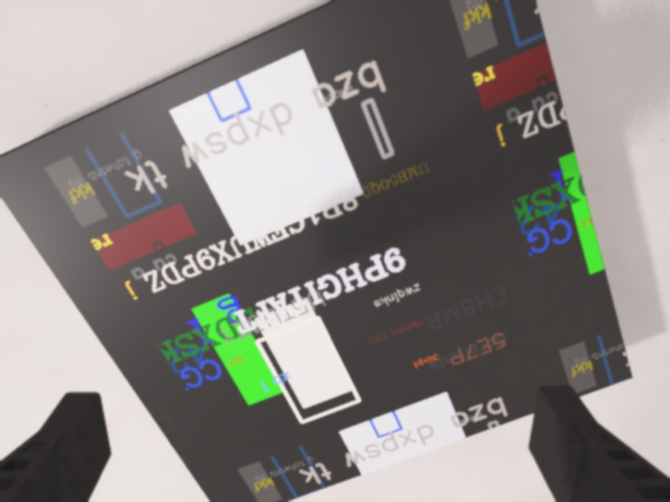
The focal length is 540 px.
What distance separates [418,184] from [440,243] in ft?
0.07

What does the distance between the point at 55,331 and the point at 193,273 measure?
70mm

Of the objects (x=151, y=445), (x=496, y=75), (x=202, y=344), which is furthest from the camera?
(x=151, y=445)

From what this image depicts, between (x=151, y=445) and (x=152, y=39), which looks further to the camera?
(x=151, y=445)

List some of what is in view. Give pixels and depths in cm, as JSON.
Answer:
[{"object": "box", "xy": [333, 242], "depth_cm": 17.4}]

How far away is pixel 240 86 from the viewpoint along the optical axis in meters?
0.15

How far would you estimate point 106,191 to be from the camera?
16.5 centimetres

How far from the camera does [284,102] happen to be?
0.515ft

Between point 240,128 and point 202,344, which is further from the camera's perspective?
point 202,344

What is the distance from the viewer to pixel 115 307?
17.9 cm

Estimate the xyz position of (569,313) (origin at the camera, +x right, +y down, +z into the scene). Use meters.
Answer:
(0.081, 0.022, 0.187)

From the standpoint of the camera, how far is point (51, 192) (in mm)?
164

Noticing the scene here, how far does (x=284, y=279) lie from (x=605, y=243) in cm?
11.9

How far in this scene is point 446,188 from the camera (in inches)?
6.64

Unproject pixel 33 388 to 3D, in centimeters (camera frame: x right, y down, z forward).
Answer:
(-11.9, 5.4, 21.3)

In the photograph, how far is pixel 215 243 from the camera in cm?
17.2

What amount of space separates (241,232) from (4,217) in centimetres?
8.7

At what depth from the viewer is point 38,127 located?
17.6 centimetres
